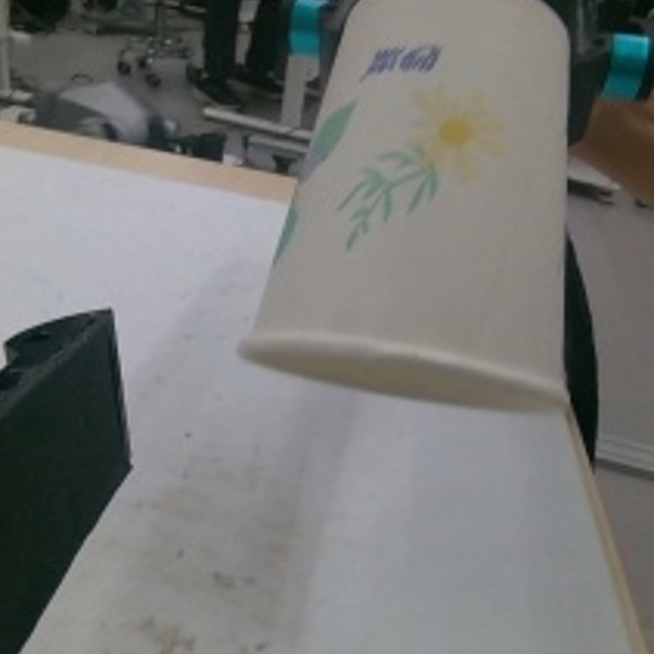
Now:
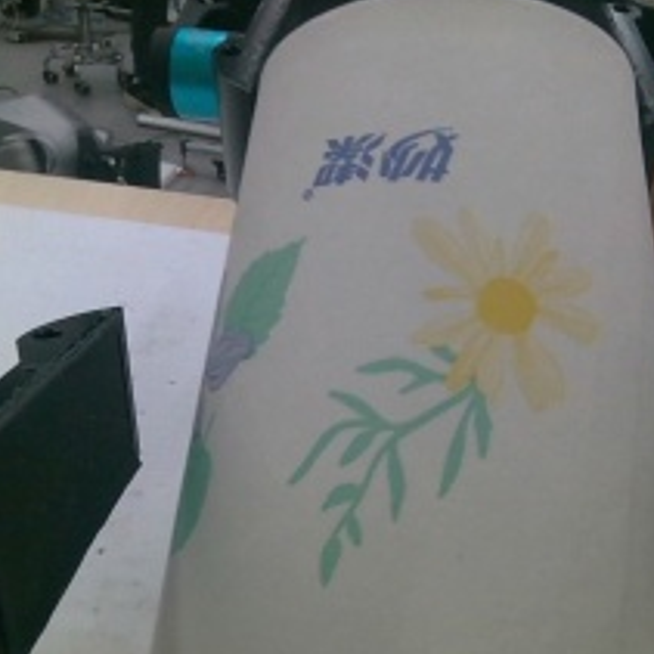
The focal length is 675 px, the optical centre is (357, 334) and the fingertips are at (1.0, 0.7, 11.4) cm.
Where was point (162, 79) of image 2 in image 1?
[284, 29]
